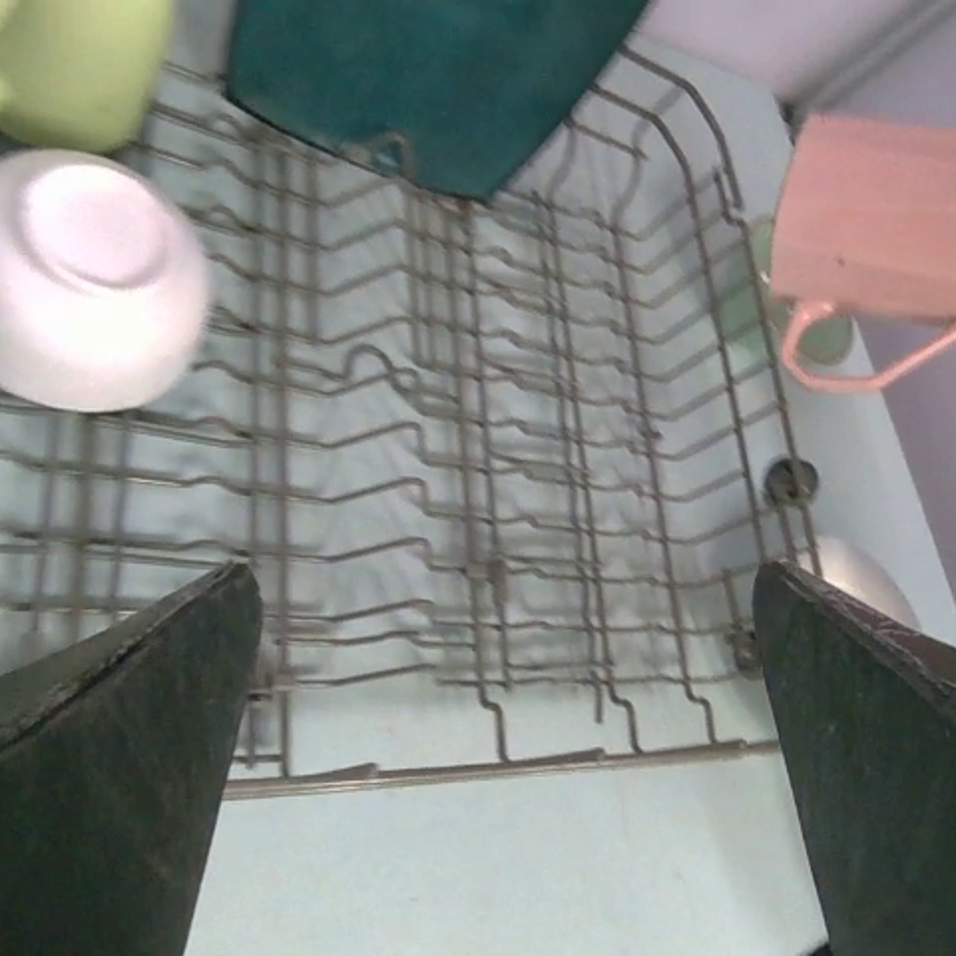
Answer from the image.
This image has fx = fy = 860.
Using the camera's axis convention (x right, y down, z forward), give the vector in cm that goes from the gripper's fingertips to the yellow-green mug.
(-18.8, -18.4, 19.2)

